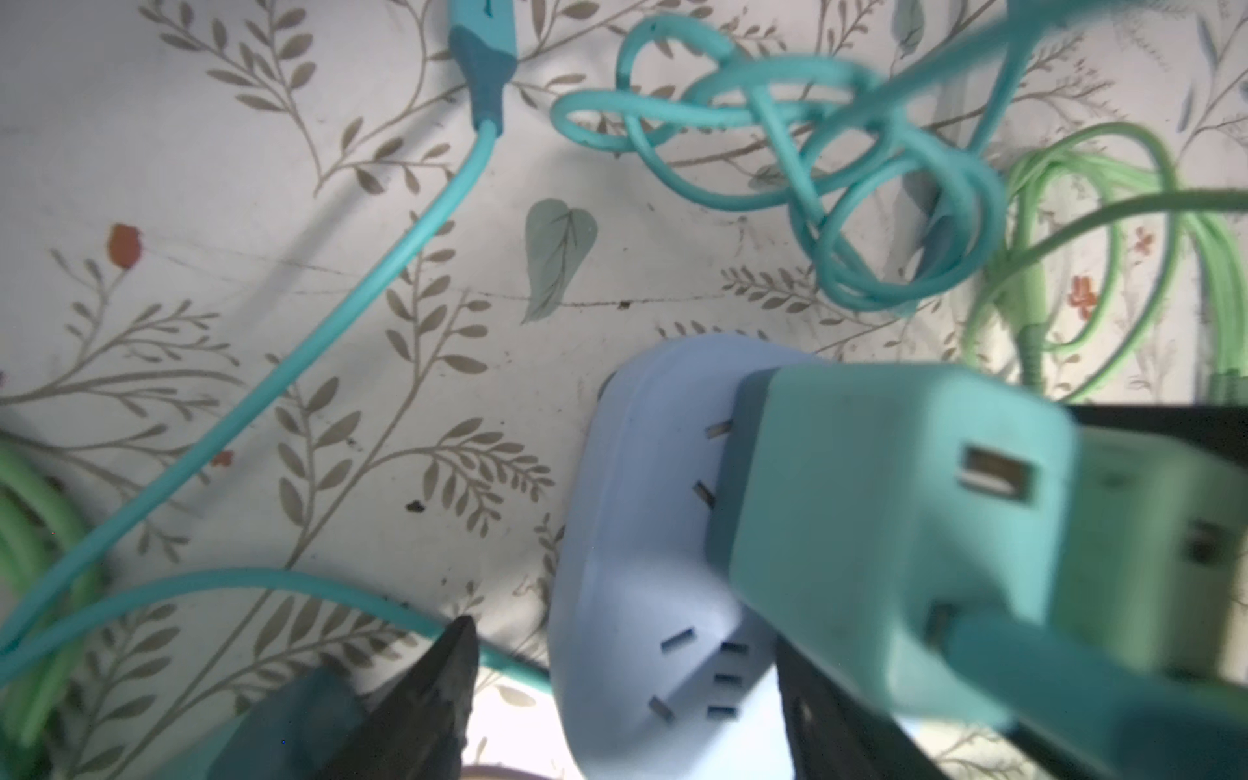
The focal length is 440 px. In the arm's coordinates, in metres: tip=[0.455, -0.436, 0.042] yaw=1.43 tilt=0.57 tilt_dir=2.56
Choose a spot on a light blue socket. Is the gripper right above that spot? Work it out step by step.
Light blue socket: at (641, 541)
Spot straight below the gripper: (620, 642)
Error right in the image: about 0.003 m
Error up in the image: about 0.022 m
Image right, in the arm's axes = (cos(yaw), sin(yaw)) = (cos(1.43), sin(1.43)) = (0.140, 0.990)
Image up, in the arm's axes = (-sin(yaw), cos(yaw)) = (-0.990, 0.140)
Move = error right * image right + error up * image up = 0.003 * (0.140, 0.990) + 0.022 * (-0.990, 0.140) = (-0.021, 0.006) m
New position = tip + move = (0.455, -0.436) + (-0.021, 0.006) = (0.434, -0.430) m
Distance to move = sqrt((-0.021)^2 + 0.006^2) = 0.022 m
Lined up (within 0.02 m)? 0.022 >= 0.02, so no
